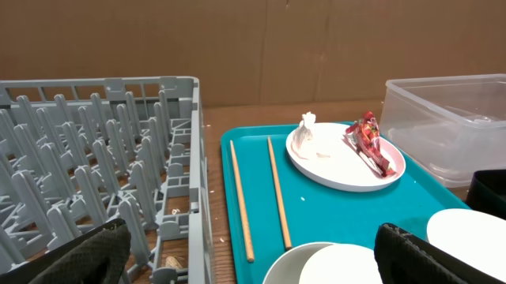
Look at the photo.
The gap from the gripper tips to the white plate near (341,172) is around 32.6 cm.
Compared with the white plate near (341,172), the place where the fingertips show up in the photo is lower.
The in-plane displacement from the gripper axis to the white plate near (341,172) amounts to 13.5 cm to the right and 14.1 cm down.
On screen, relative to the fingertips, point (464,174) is higher.
